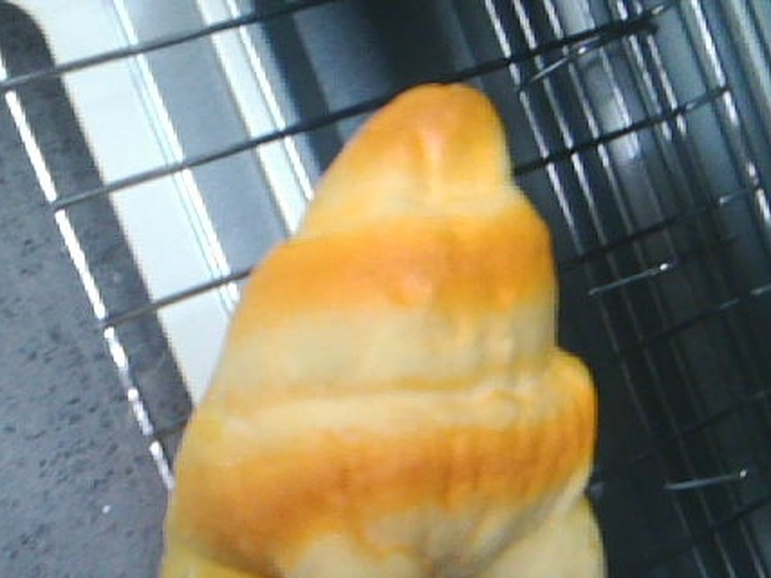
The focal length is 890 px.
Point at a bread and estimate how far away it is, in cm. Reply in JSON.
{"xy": [387, 447], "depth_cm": 10.4}
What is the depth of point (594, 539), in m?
0.129
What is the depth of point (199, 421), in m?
0.117
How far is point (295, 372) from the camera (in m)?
0.109
